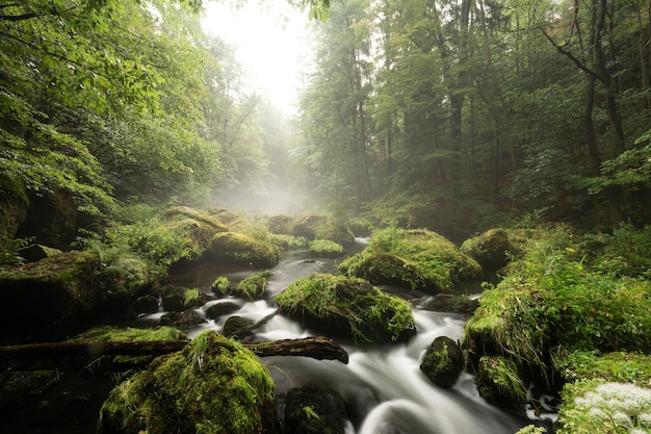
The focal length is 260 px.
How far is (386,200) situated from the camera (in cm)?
1717

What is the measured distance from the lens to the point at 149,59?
22.7 feet

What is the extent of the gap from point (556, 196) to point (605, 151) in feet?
7.82

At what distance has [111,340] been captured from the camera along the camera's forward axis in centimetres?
347

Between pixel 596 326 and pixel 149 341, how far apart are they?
535cm

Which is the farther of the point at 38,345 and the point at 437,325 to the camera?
the point at 437,325

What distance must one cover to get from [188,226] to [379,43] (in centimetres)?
1726

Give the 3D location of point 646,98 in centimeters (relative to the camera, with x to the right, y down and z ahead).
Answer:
(982, -363, 784)

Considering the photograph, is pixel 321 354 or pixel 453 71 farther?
pixel 453 71

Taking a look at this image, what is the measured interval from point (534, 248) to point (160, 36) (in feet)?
38.8

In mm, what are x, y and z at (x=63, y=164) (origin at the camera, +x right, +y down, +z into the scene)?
(-5236, -1041, 5125)

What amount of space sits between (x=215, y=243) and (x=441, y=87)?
1241 cm

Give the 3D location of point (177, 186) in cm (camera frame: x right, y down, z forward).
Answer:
(-737, -150, 1273)

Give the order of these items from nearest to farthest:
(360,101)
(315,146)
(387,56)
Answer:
(387,56)
(360,101)
(315,146)

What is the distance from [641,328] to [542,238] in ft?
19.1

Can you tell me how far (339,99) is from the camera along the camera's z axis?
20250 millimetres

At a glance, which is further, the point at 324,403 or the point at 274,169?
the point at 274,169

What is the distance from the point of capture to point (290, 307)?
5090 millimetres

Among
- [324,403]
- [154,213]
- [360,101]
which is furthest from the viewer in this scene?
[360,101]

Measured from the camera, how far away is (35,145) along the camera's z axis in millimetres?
5645

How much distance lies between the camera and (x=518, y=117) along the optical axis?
11.5m

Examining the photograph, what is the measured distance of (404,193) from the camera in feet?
52.0

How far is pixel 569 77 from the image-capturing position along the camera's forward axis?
10.3 meters
